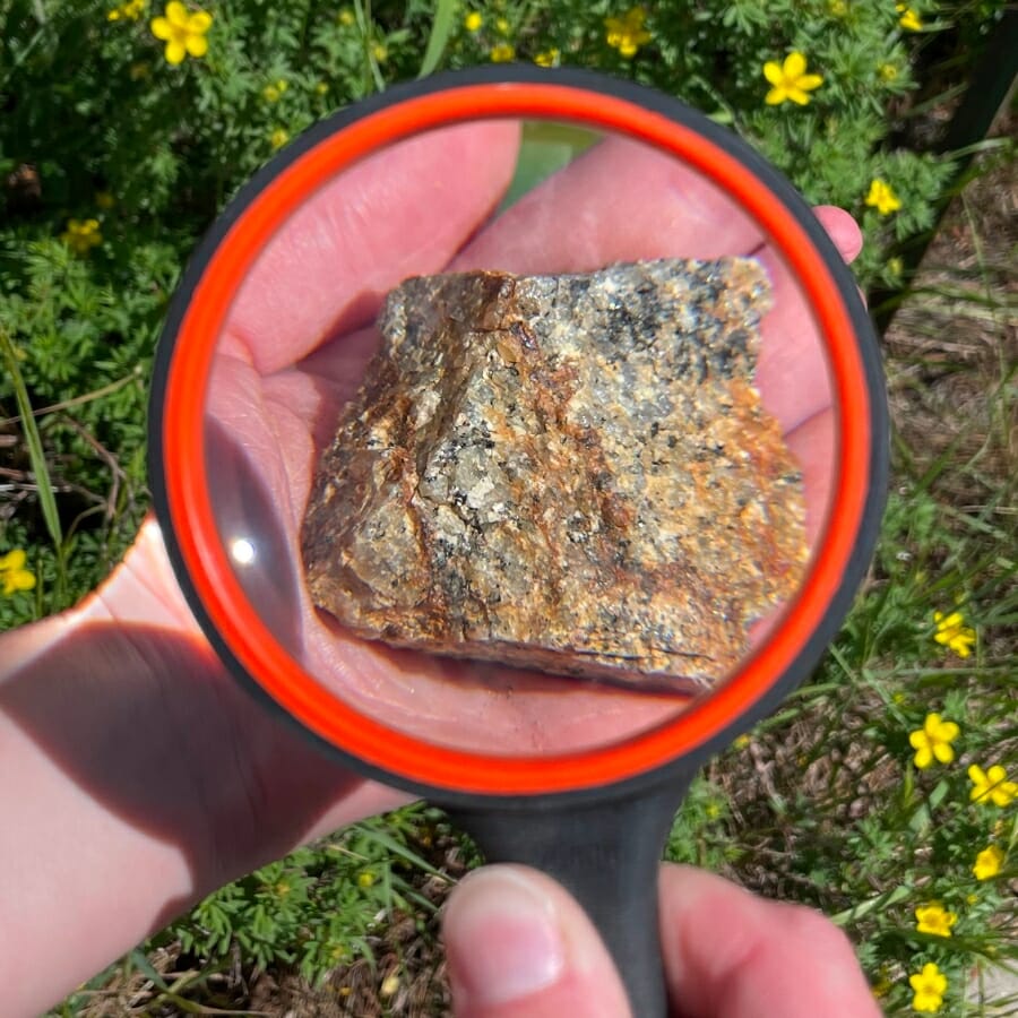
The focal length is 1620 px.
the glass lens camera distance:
18.9 centimeters
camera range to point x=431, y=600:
18.8 centimeters
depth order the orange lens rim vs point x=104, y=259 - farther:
Point x=104, y=259
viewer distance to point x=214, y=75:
25.2 centimeters
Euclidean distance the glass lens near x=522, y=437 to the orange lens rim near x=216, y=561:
4.0 centimeters
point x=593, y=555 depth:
18.8 centimeters
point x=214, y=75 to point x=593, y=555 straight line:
11.2 centimeters
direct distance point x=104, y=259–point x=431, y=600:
10.7 centimeters
